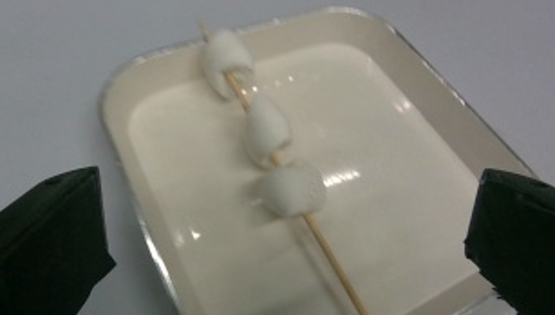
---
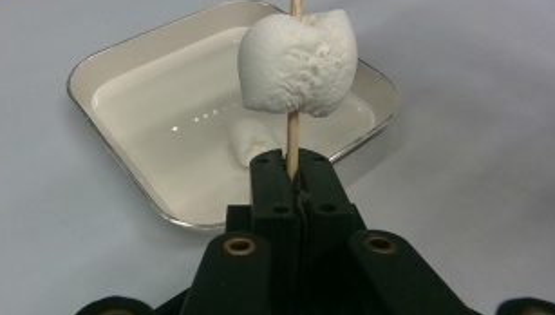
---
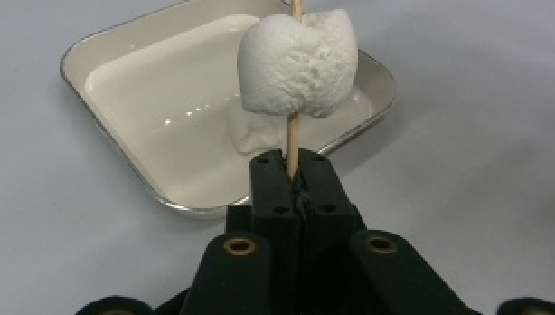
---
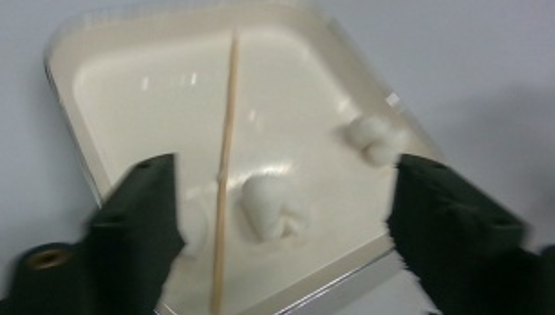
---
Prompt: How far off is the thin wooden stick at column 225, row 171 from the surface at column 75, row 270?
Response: 0.113 metres

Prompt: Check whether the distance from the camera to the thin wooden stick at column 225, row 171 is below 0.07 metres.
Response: No

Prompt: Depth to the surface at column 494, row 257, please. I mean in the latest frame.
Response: 0.070 metres

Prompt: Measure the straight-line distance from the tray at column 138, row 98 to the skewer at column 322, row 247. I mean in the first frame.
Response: 0.105 metres

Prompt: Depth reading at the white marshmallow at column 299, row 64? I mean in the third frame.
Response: 0.101 metres

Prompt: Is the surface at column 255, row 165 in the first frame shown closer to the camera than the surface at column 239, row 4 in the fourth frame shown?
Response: Yes

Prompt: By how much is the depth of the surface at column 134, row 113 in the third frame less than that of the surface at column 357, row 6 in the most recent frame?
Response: 0.061 metres

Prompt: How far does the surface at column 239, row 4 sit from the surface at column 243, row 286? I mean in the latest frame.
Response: 0.150 metres

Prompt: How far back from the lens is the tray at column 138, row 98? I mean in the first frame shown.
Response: 0.177 metres

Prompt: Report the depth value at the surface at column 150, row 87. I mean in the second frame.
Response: 0.246 metres

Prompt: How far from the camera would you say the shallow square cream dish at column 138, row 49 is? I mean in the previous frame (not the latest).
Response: 0.253 metres

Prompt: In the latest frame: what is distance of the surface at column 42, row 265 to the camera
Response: 0.063 metres

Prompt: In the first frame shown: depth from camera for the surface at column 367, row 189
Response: 0.174 metres

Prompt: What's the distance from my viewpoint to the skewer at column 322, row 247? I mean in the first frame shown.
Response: 0.152 metres

